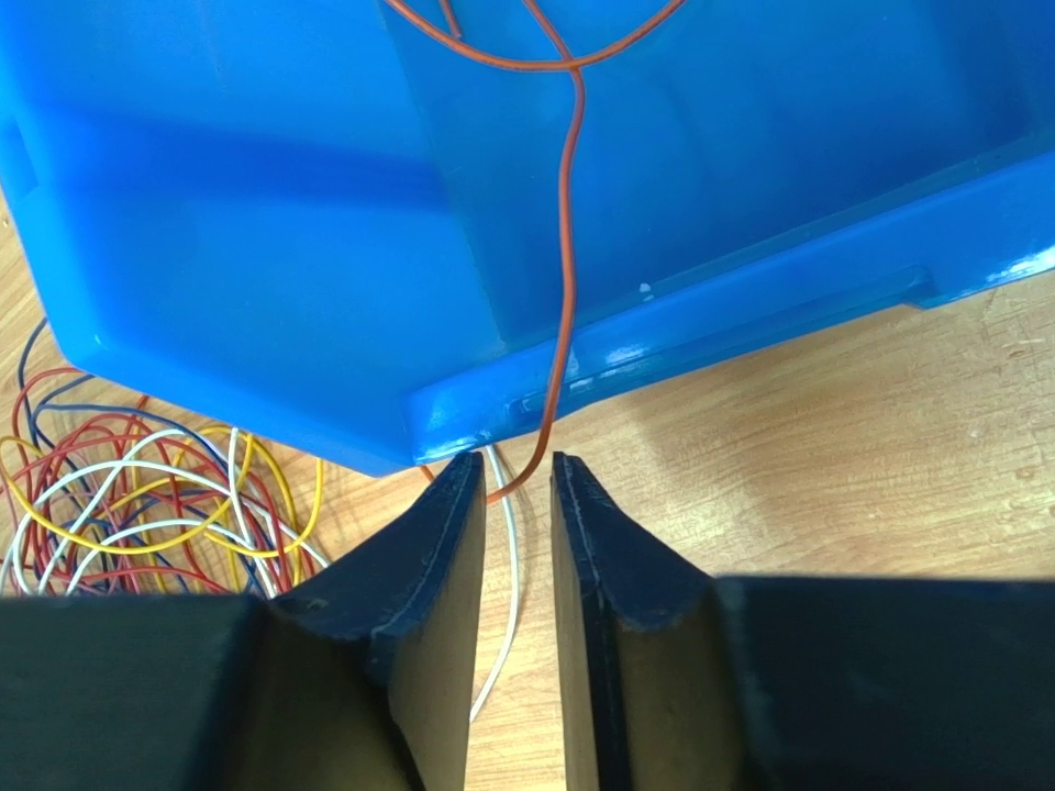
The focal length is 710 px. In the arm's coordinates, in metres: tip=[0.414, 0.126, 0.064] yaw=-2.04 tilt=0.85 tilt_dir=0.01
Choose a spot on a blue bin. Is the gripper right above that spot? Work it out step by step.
Blue bin: at (235, 215)
Spot straight below the gripper: (599, 431)
Offset right in the image ≈ -0.037 m
Offset up in the image ≈ 0.053 m
Image right, in the arm's axes = (cos(yaw), sin(yaw)) = (cos(-2.04), sin(-2.04)) = (-0.452, -0.892)
Image up, in the arm's axes = (-sin(yaw), cos(yaw)) = (0.892, -0.452)
Move = offset right × image right + offset up × image up = -0.037 × (-0.452, -0.892) + 0.053 × (0.892, -0.452) = (0.064, 0.009) m
Target = tip + move = (0.414, 0.126) + (0.064, 0.009) = (0.478, 0.135) m
Length of the move = √(0.064² + 0.009²) = 0.065 m
Lined up (within 0.02 m)? 0.065 ≥ 0.02, so no
